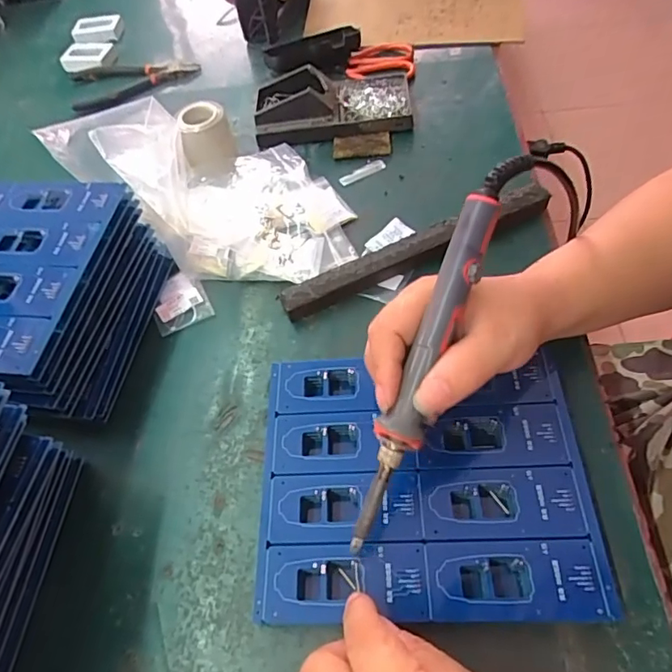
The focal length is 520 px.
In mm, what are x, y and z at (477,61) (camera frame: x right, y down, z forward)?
(155, -301, 570)

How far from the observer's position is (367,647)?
225 millimetres

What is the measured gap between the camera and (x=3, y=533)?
28.9 centimetres

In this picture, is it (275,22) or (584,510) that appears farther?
(275,22)

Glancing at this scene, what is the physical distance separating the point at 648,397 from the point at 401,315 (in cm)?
33.3

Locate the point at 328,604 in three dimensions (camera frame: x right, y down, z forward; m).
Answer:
(-0.004, 0.148, 0.286)

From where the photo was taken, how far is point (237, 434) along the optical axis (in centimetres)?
36.6

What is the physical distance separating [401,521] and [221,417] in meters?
0.15

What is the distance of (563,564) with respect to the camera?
0.28 metres

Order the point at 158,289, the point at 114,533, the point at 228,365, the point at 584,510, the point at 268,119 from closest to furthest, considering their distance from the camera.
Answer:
the point at 584,510 < the point at 114,533 < the point at 228,365 < the point at 158,289 < the point at 268,119

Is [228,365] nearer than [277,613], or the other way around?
[277,613]

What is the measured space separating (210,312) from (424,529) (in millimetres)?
238

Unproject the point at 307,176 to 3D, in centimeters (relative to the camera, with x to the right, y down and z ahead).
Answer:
(-2.6, -14.6, 47.8)

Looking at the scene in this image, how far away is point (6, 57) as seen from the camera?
73.0cm

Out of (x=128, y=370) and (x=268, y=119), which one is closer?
(x=128, y=370)

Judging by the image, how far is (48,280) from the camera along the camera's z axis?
343 millimetres

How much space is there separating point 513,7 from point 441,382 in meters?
0.56

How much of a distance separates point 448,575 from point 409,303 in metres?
0.15

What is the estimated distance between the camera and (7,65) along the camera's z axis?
0.71 metres

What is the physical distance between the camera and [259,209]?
0.45 m

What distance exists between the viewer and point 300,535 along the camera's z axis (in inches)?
12.03

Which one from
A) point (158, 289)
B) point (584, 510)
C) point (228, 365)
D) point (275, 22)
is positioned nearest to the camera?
point (584, 510)

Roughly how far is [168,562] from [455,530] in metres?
0.18
